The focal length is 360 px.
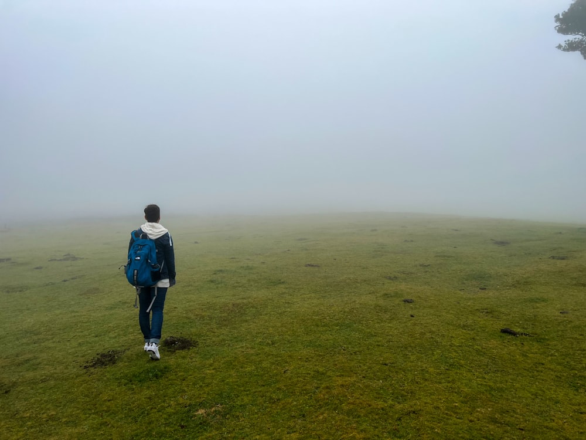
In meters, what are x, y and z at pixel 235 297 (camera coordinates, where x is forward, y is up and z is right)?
(7.41, -1.59, -1.18)

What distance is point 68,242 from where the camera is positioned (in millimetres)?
21406

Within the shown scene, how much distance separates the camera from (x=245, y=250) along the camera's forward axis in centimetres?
1453

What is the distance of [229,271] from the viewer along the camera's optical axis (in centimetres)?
1007

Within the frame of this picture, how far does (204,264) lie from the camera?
1141cm

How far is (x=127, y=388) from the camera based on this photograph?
156 inches

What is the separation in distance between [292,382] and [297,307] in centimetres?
268

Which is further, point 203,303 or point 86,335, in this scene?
point 203,303

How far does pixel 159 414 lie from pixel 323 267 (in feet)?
23.3

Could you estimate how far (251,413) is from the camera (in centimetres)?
337

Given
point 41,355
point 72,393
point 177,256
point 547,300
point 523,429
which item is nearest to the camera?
point 523,429

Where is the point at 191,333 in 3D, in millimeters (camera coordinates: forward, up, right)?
(5469, -1727, -1548)

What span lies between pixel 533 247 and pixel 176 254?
12.7 metres

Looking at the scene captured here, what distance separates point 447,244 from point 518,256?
10.4 feet

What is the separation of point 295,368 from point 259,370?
415 millimetres

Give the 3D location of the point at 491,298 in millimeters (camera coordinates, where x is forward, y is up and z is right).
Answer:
(6672, -1453, 3685)

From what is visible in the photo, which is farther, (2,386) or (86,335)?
(86,335)

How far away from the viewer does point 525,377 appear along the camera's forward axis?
378 cm

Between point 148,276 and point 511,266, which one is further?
point 511,266

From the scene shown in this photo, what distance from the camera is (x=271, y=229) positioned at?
24.5 metres

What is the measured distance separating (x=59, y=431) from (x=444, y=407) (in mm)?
3523

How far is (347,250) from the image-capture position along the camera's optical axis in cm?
1326

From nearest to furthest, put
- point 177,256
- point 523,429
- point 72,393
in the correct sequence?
point 523,429, point 72,393, point 177,256
